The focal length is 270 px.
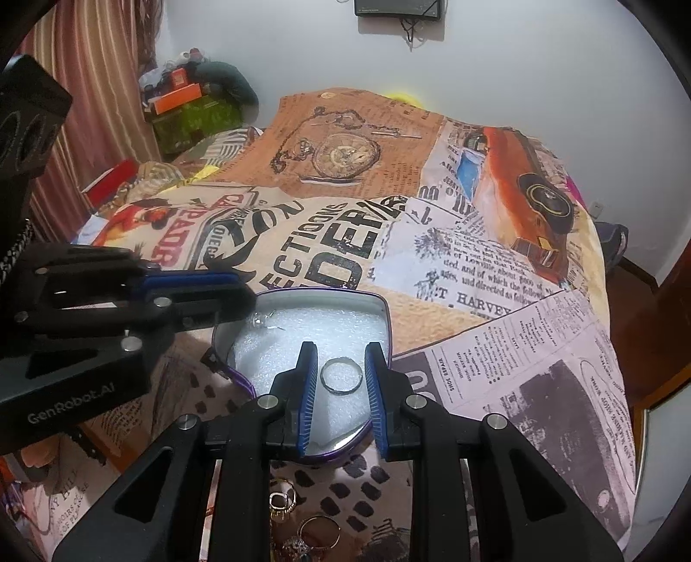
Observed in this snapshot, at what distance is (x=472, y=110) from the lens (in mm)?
944

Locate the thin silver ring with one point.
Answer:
[341, 376]

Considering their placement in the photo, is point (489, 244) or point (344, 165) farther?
point (344, 165)

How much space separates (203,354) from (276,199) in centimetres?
31.2

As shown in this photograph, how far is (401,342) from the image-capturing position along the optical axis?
0.554ft

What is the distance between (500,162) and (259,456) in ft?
2.141

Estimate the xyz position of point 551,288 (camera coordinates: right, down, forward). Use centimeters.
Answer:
(20.0, 0.2, 18.8)

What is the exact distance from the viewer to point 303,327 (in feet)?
0.495

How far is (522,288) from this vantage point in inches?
7.38

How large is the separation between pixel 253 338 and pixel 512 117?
1405mm

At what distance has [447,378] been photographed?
15.0 centimetres

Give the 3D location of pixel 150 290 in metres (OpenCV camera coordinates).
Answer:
(-0.077, 0.002, 0.092)

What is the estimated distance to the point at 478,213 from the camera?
0.356 m

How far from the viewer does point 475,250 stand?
0.709 feet

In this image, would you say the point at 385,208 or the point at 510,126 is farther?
the point at 510,126

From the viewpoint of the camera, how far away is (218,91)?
3.723ft

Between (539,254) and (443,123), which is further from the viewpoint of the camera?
(443,123)

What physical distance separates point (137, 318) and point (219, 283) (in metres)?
0.050

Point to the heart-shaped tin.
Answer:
(380,302)
